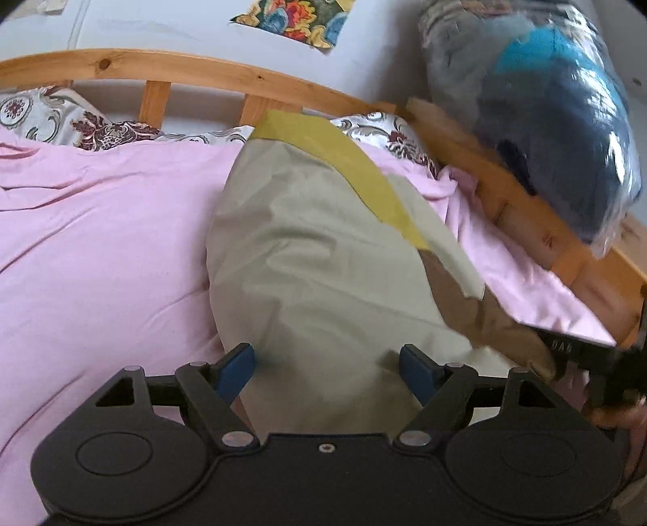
nearer item, pixel [561, 132] vs pixel [554, 228]	Pixel [561, 132]
pixel [542, 252] or pixel [366, 66] in front	Pixel [542, 252]
depth of pixel [324, 63]	21.9 in
lens-to-pixel [121, 294] distance	7.2 in
pixel [561, 132] → pixel [324, 63] length	20.0 in
pixel [256, 97] camera depth	18.9 in
line length pixel [366, 66] to pixel [121, 294]	28.1 in
